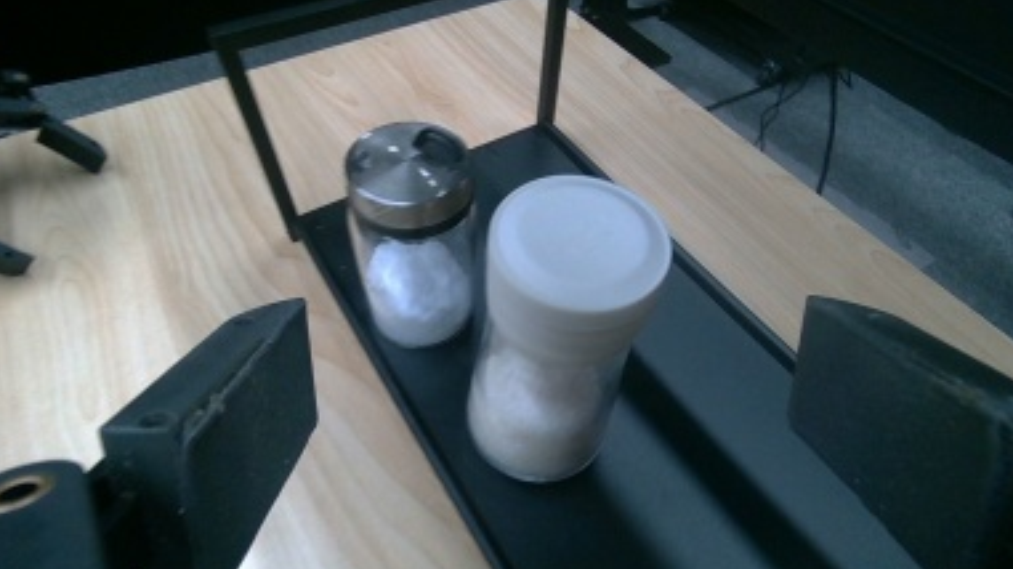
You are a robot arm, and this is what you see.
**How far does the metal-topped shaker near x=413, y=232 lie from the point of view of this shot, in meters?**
The metal-topped shaker near x=413, y=232 sits about 0.241 meters away.

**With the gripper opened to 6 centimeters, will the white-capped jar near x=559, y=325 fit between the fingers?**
Yes

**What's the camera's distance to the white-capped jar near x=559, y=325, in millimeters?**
170 millimeters.

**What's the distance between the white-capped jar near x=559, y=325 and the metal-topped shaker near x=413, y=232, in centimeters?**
I'd say 9.4 centimeters.

